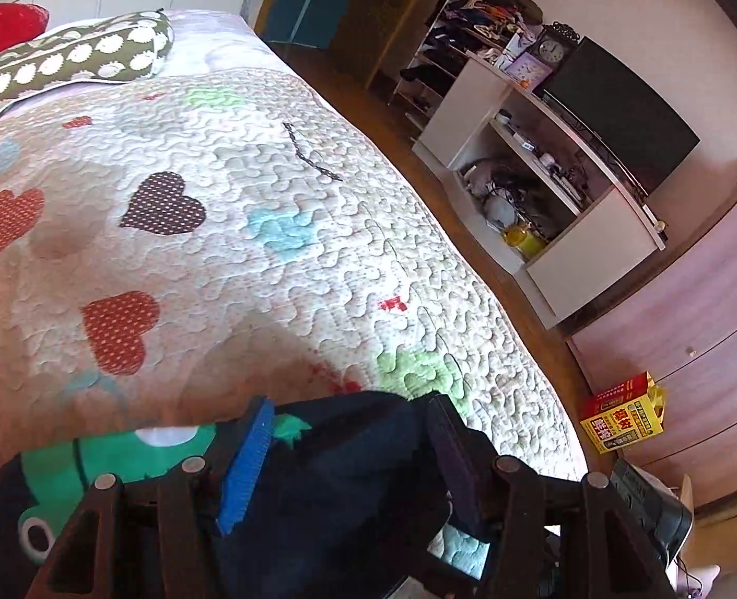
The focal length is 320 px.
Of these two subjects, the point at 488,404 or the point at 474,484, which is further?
the point at 488,404

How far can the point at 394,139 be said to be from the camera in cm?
165.7

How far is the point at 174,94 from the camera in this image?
304mm

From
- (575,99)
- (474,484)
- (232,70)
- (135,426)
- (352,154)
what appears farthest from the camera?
(575,99)

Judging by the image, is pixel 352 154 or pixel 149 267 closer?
pixel 149 267

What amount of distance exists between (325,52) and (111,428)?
131.80 inches

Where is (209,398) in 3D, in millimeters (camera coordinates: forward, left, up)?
(163, 92, -56)

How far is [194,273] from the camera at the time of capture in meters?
0.20

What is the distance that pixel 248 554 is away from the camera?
0.364ft

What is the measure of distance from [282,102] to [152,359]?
371 millimetres

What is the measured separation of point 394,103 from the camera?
6.511 feet

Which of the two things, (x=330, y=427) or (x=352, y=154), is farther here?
(x=352, y=154)

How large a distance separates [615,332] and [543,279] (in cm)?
42.5

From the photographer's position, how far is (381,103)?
1964mm

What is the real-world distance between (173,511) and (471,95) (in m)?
1.66

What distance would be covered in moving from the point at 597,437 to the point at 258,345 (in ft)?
4.88

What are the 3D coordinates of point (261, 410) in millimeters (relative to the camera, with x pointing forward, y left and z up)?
(104, 37, -39)

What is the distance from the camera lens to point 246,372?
0.592 feet

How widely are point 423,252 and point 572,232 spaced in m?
1.11

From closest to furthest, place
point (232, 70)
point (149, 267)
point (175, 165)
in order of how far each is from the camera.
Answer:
1. point (149, 267)
2. point (175, 165)
3. point (232, 70)

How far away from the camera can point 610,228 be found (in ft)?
3.11

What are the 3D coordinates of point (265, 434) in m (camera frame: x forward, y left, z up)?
(0.101, 0.036, -0.047)

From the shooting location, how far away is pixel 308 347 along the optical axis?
0.21m
